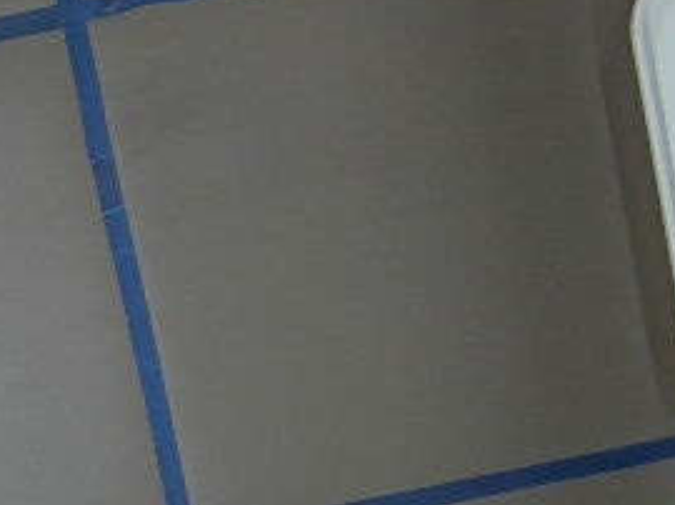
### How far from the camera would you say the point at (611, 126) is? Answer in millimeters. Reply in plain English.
It's roughly 506 mm from the lens.

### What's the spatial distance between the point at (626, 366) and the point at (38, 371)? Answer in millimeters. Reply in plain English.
Estimated: 256 mm.

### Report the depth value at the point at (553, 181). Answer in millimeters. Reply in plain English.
The camera is 508 mm from the point at (553, 181).

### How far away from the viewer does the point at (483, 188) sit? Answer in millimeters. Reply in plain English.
Depth: 505 mm.

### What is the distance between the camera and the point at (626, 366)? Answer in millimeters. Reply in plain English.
It's roughly 530 mm from the lens.

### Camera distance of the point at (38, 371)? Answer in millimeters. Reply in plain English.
Looks like 498 mm.

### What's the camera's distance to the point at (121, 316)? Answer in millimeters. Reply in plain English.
That's 497 mm.

